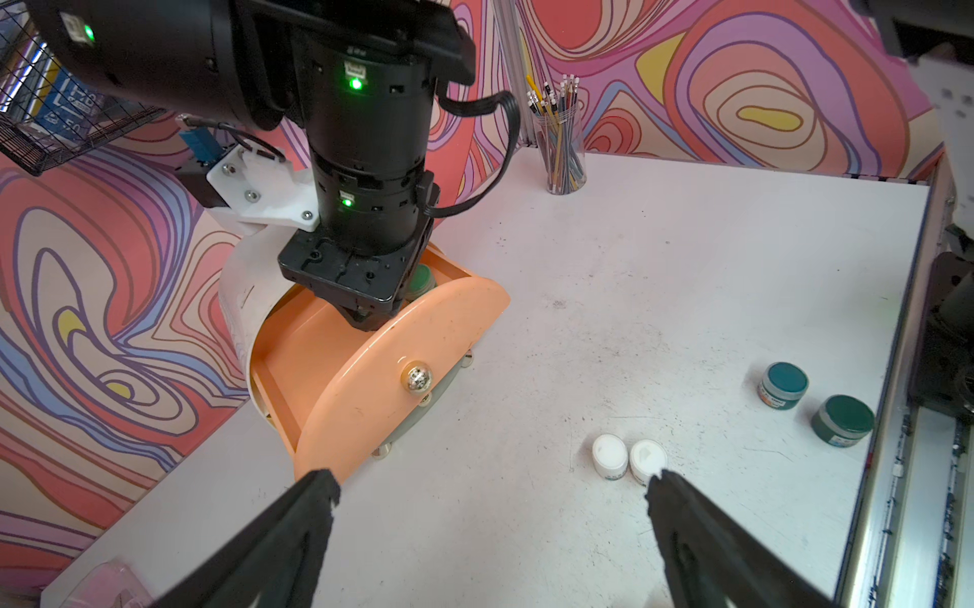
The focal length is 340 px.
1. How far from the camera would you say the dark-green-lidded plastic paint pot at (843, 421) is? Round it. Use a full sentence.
The dark-green-lidded plastic paint pot at (843, 421) lies at roughly 12 inches from the camera.
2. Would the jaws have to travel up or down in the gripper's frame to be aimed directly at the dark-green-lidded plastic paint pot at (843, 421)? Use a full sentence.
In gripper coordinates, the vertical direction toward the dark-green-lidded plastic paint pot at (843, 421) is down.
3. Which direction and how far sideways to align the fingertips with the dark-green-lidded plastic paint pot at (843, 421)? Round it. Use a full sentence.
The sideways correction needed to align the end effector with the dark-green-lidded plastic paint pot at (843, 421) is 12 inches to the right.
